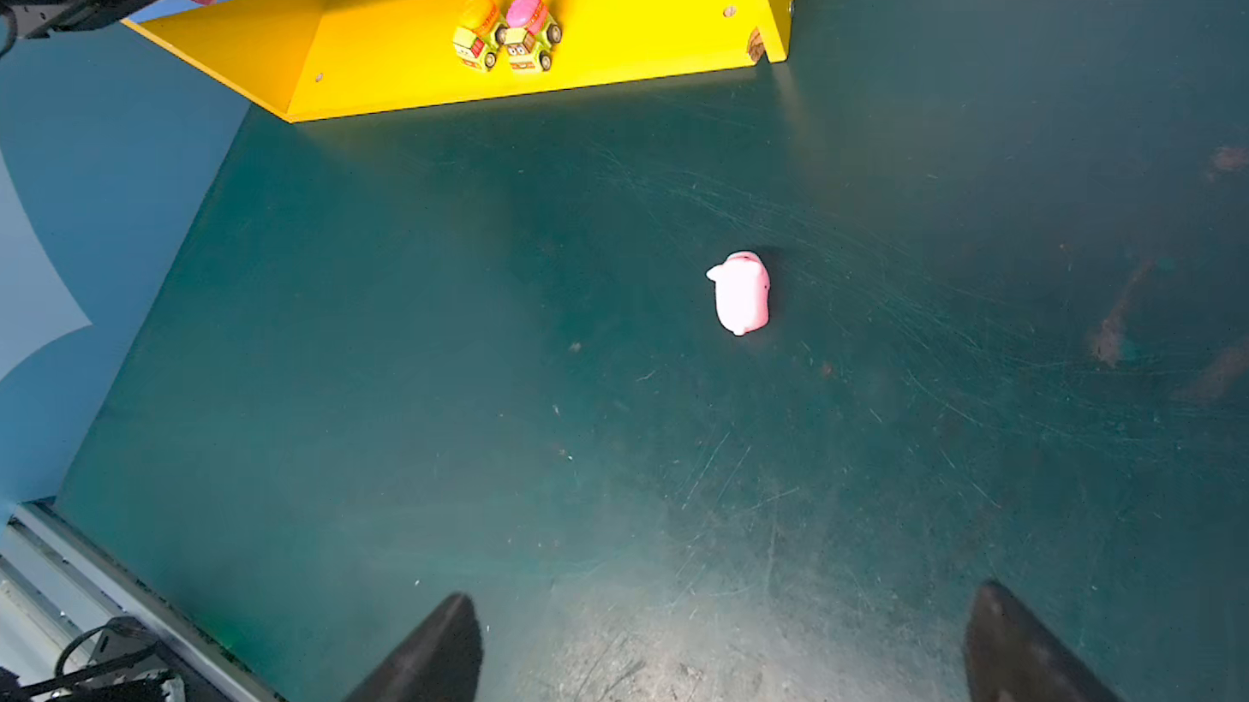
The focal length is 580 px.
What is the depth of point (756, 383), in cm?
33.2
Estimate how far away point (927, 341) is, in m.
0.307
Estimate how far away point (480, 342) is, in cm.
41.0
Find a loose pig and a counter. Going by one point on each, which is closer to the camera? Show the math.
Loose pig: pixel (743, 293), depth ≈ 32.4 cm
Counter: pixel (1127, 441), depth ≈ 26.5 cm
Compare the depths: 26.5 < 32.4
Answer: counter
